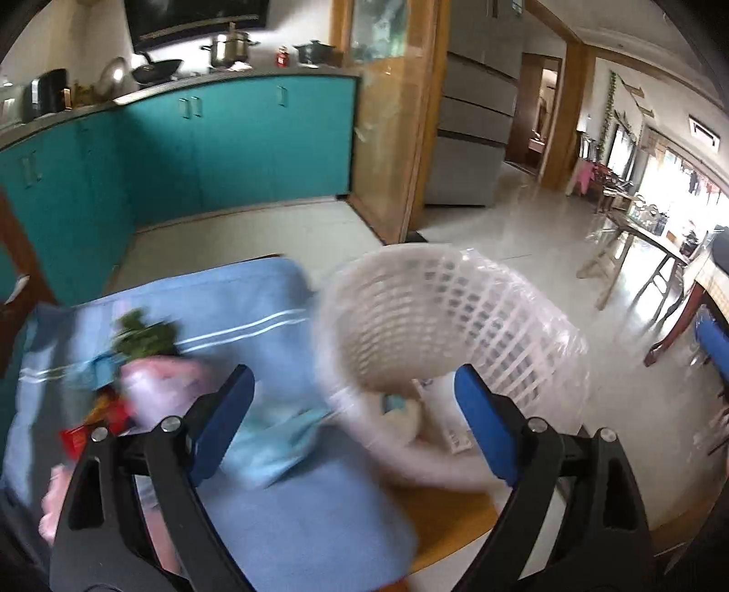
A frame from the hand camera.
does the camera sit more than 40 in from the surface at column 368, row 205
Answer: Yes
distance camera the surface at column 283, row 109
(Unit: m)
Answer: 1.146
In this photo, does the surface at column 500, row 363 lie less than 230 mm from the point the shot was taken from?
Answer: No
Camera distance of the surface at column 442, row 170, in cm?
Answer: 149.1
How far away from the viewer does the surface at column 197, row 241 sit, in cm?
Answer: 120.1
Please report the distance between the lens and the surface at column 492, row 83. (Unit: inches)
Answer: 46.0
